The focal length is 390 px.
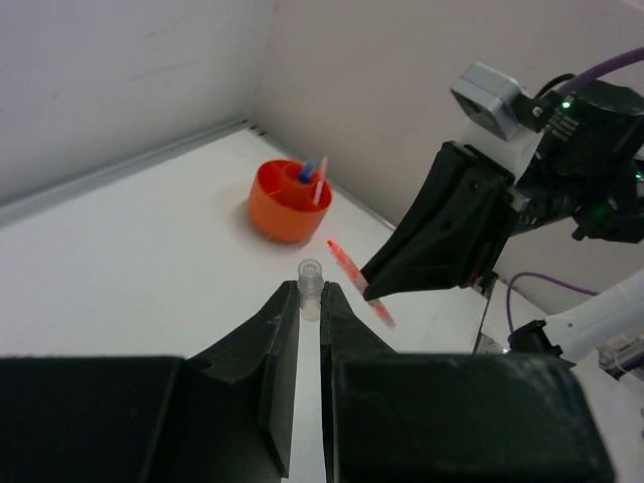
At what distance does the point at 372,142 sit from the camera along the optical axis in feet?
3.016

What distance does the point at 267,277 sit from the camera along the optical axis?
67.3cm

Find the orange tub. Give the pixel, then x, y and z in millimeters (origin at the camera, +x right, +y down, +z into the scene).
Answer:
(287, 202), at (-68, -80, 713)

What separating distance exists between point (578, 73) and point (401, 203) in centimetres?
42.9

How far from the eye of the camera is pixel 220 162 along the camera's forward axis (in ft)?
2.730

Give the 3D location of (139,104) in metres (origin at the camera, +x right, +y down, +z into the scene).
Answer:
(-0.340, -0.261, 0.714)

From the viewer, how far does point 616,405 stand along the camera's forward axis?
2.589 feet

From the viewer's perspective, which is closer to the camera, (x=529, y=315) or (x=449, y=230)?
(x=449, y=230)

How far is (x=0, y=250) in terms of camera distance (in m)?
0.528

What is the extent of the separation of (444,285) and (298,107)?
771 mm

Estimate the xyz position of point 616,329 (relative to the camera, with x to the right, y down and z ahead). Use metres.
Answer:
(0.382, 0.108, 0.509)

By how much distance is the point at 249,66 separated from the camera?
92.2 cm

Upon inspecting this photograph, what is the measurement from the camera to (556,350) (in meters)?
0.554

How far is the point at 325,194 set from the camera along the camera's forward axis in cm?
75.5

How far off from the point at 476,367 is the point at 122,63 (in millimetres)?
760

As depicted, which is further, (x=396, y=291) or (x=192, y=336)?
(x=192, y=336)

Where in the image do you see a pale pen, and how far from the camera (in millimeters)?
[309, 273], 133 millimeters

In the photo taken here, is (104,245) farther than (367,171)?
No

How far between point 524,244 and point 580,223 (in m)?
0.573
